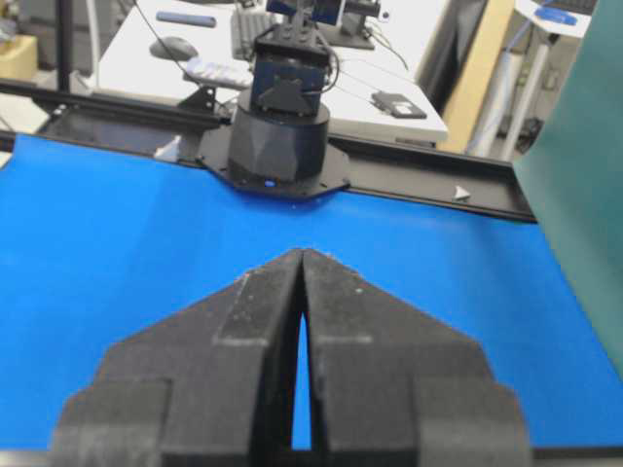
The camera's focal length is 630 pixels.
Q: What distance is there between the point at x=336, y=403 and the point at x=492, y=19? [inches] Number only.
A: 94.5
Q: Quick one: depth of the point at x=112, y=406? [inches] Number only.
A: 3.1
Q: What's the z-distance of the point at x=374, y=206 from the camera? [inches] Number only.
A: 31.2
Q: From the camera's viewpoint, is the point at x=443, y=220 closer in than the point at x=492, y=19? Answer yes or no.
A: yes
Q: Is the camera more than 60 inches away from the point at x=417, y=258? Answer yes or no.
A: no
